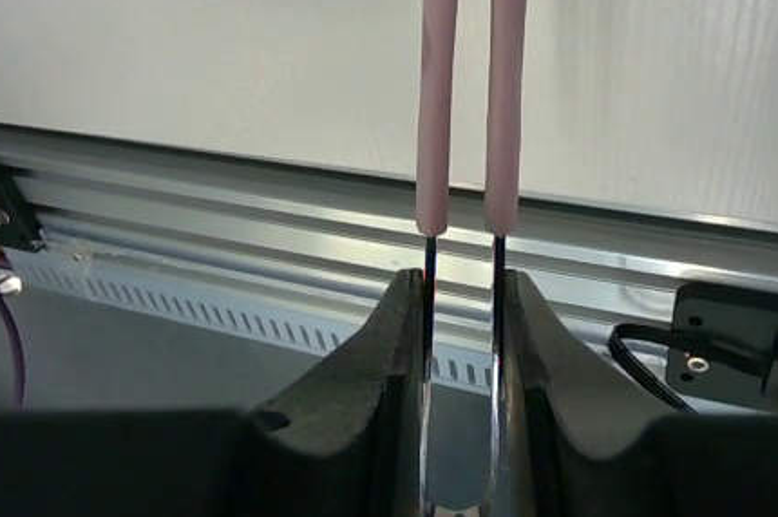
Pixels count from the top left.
Quick one: is the gripper right or left of the metal rail at (757, 263) in the frame?
1) left 2) right
1
Does a 10 centimetres forward stroke of the gripper carry the fingertips past the metal rail at (757, 263)?
1) No 2) Yes
2
